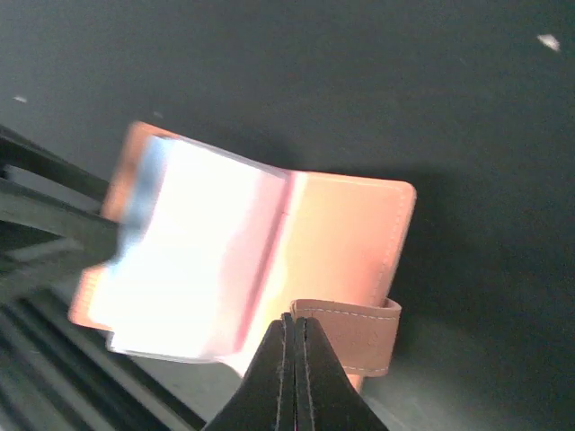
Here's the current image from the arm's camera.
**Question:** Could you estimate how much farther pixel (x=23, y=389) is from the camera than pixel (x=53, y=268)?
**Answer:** Approximately 10.7 cm.

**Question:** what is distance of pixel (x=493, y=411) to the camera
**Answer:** I'd say 13.6 cm.

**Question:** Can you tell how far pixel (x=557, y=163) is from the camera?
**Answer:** Roughly 14.0 cm.

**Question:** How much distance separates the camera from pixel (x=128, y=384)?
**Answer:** Close to 20.7 cm.

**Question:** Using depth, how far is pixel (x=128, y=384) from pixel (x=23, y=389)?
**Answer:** Approximately 9.1 cm.

